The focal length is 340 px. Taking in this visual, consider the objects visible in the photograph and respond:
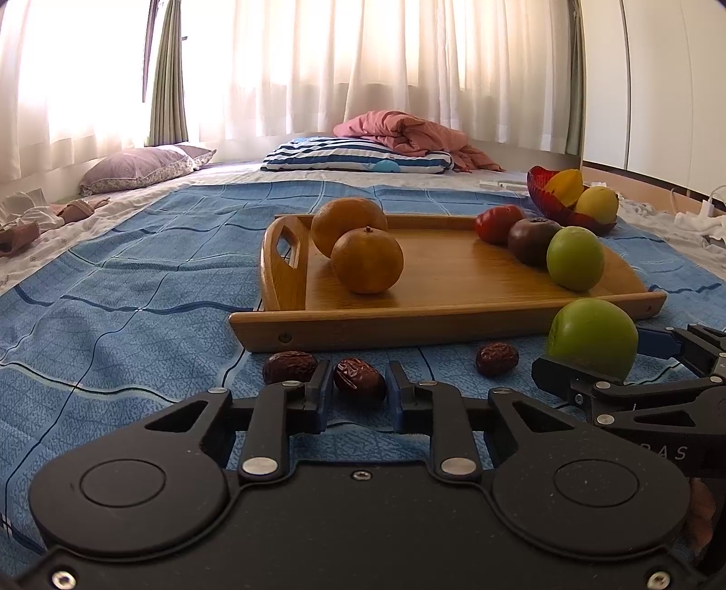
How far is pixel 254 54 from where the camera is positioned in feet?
4.579

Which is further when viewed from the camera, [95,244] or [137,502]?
[95,244]

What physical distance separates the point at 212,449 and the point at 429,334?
0.511ft

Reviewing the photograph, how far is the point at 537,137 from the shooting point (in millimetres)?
1640

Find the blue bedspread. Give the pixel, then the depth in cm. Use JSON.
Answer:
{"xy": [114, 318], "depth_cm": 22.2}

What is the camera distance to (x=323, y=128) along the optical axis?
1.595 metres

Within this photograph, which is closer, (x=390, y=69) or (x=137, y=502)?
(x=137, y=502)

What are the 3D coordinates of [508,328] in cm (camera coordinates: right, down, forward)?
(10.0, 2.9, 21.3)

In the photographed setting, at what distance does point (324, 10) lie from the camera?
131.1 centimetres

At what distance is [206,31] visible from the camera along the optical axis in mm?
1294

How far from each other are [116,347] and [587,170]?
2.030 meters

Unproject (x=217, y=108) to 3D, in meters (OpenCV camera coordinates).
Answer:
(-0.763, -0.942, 1.507)

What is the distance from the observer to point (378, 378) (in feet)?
0.476

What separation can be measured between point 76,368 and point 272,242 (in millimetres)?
181

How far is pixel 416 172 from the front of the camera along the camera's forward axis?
3.783ft

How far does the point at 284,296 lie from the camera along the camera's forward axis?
221mm

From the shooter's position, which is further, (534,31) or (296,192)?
(534,31)

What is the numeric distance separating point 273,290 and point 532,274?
0.250 m

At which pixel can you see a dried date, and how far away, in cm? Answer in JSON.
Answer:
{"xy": [360, 378], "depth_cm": 14.4}
